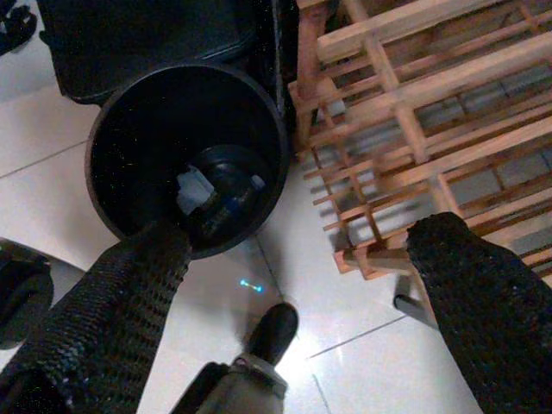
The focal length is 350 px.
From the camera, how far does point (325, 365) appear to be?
0.61 metres

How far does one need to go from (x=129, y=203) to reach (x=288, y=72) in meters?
0.29

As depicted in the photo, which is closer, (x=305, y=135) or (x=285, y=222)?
(x=305, y=135)

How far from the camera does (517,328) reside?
61 mm

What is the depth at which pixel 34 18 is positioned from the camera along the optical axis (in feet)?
2.45

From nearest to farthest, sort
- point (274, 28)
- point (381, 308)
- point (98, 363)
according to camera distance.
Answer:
point (98, 363) < point (274, 28) < point (381, 308)

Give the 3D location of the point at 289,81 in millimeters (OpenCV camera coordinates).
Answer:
(16, -141, 405)

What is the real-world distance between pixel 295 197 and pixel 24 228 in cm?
54.7

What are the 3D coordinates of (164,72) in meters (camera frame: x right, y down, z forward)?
(-0.138, -0.162, 0.428)

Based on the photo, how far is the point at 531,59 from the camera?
179 mm

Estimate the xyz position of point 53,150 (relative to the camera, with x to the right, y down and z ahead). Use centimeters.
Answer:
(-45.7, -10.6, 70.7)

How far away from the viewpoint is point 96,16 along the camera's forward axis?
479 mm

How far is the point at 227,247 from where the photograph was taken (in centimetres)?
39.3

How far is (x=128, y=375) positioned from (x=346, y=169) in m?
0.34

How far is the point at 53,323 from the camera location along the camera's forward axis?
0.193ft

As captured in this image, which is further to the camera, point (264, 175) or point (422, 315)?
point (264, 175)

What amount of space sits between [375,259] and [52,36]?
0.52m

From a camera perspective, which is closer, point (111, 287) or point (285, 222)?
point (111, 287)

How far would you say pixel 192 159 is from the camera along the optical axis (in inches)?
25.67

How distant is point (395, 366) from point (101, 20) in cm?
71.2

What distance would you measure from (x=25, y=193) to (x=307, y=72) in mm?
659

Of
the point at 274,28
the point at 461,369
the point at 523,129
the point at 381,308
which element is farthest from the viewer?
the point at 381,308

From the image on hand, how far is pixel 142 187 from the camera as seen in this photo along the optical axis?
0.55 meters
